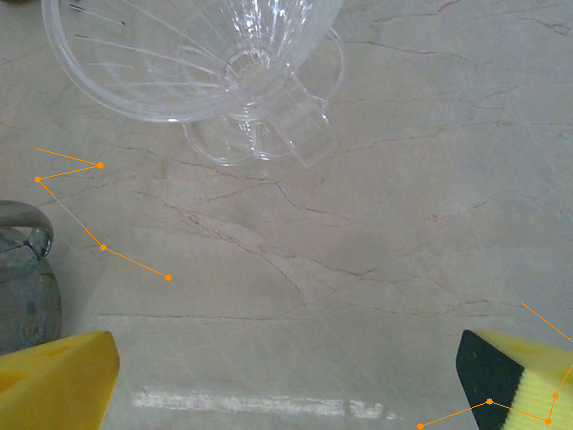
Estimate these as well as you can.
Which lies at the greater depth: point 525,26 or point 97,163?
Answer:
point 97,163
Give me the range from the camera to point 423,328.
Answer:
162 millimetres
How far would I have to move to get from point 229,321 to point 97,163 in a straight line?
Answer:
121 millimetres
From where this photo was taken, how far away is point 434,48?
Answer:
175 millimetres
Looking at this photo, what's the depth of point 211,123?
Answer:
194 millimetres
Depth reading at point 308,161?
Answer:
181 millimetres
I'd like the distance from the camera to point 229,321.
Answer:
180 millimetres
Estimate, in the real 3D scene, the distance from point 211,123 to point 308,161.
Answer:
59 millimetres
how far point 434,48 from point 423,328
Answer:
137 millimetres
